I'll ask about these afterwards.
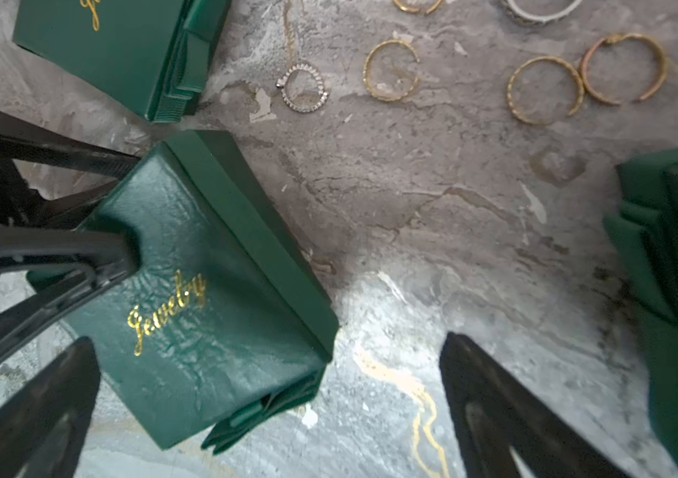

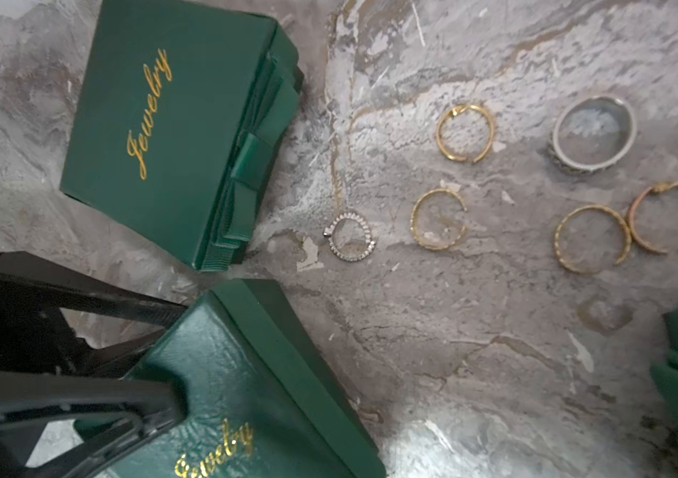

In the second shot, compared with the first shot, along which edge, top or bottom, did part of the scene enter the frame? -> Top.
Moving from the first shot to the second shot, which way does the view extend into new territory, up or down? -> Up.
